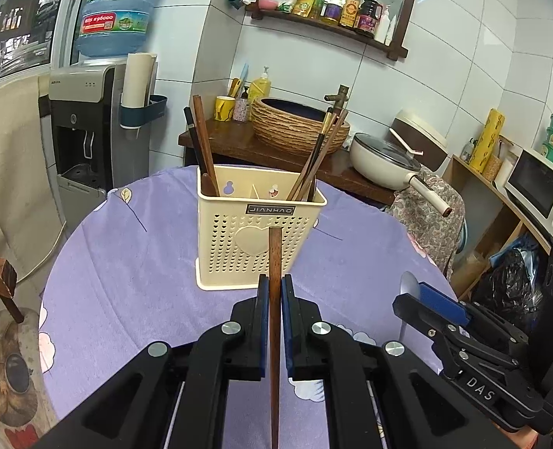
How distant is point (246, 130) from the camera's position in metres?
0.926

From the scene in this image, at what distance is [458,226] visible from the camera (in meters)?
0.803

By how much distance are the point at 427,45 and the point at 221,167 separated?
4.108ft

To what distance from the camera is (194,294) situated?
0.302m

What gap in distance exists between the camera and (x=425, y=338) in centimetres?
31.2

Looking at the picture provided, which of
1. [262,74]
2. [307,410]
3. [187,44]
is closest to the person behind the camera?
[307,410]

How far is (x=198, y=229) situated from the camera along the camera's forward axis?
0.252m

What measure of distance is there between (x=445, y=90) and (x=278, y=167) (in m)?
1.020

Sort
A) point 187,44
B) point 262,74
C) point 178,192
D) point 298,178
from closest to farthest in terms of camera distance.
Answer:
point 298,178, point 178,192, point 187,44, point 262,74

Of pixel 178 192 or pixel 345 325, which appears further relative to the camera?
pixel 178 192

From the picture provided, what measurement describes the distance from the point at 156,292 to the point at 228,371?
0.264 meters

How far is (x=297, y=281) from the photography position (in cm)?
36.9

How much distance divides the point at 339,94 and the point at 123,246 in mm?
1004

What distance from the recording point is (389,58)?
831 millimetres

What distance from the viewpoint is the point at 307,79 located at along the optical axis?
3.213ft

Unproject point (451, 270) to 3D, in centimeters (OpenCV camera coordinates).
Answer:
(89.5, 24.2, 97.0)

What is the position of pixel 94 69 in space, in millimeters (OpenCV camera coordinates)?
(-511, -433, 414)

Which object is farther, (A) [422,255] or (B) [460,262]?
(B) [460,262]

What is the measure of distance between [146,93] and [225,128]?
15.17 inches

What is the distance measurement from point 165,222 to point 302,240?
0.802ft

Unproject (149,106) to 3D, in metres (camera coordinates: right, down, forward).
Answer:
(-0.385, -0.357, 0.588)

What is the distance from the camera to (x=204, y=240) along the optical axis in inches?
10.12

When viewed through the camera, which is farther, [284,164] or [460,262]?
[460,262]
